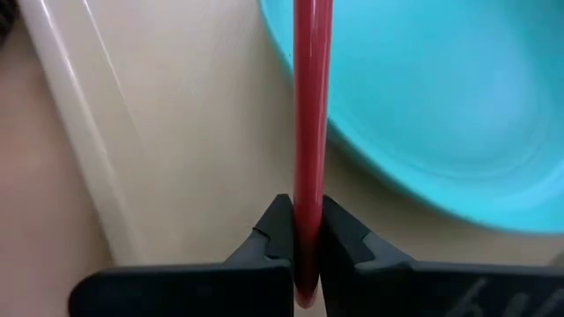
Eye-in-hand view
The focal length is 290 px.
nearer to lens (the spot at pixel [76, 91] / the spot at pixel [483, 29]) - the spot at pixel [76, 91]
nearer the camera, the spot at pixel [223, 65] or the spot at pixel [113, 173] - the spot at pixel [113, 173]
farther object (the spot at pixel [37, 171] | the spot at pixel [111, 48]) - the spot at pixel [111, 48]
distance from camera to the spot at pixel [159, 77] - 14.0 centimeters
the spot at pixel [483, 29] to the spot at pixel [223, 65] dist - 17.3 centimeters
direct distance the spot at pixel [37, 171]–the spot at pixel [111, 48] - 6.5 centimeters
